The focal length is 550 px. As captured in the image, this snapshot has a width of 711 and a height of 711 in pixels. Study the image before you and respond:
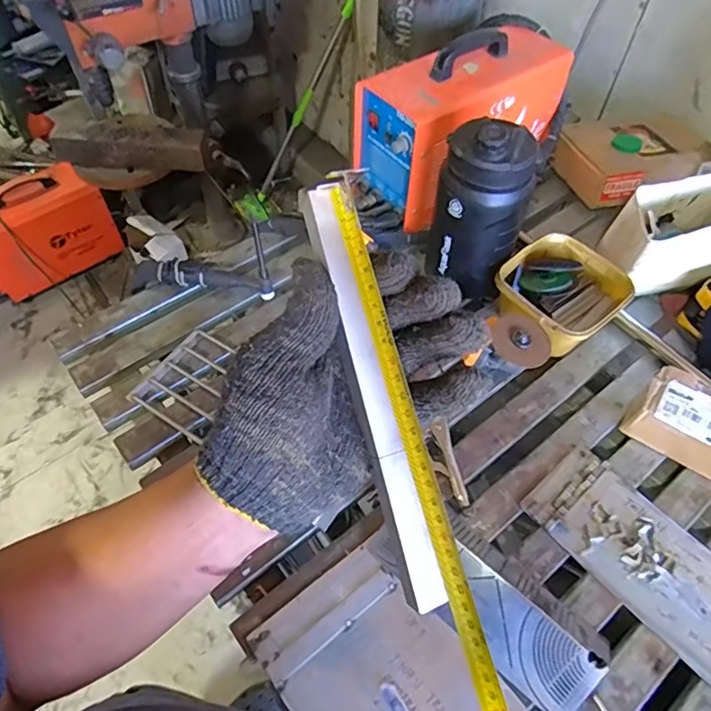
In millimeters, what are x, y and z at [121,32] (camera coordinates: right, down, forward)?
(-560, -774, 1323)

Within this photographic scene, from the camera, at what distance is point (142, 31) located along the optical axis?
1.351 meters

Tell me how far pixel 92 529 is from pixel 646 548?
650 millimetres

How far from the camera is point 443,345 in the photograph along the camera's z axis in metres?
0.286

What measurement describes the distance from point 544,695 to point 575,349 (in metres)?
0.488

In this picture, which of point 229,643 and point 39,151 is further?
point 39,151

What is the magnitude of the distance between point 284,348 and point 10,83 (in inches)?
100.28

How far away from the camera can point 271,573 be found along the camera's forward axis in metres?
0.709

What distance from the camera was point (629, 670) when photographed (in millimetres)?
622

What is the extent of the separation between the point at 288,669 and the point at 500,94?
876 millimetres

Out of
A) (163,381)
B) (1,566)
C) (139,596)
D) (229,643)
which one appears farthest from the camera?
(229,643)

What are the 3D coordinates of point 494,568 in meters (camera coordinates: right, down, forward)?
(0.161, 0.247, 0.640)

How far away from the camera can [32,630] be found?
13.27 inches

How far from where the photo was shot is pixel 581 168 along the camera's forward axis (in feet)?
3.385

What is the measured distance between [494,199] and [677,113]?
656 mm

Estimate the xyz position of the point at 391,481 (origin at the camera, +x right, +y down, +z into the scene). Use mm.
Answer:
(20, 69, 300)

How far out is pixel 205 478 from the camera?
301 millimetres

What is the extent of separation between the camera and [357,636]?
0.637 metres

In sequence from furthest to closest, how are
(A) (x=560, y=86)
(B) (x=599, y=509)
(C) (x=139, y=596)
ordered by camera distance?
(A) (x=560, y=86) > (B) (x=599, y=509) > (C) (x=139, y=596)

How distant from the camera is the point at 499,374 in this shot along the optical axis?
2.754 ft

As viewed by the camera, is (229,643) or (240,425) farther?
(229,643)

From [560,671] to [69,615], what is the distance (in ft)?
1.672

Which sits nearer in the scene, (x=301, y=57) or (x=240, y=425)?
(x=240, y=425)
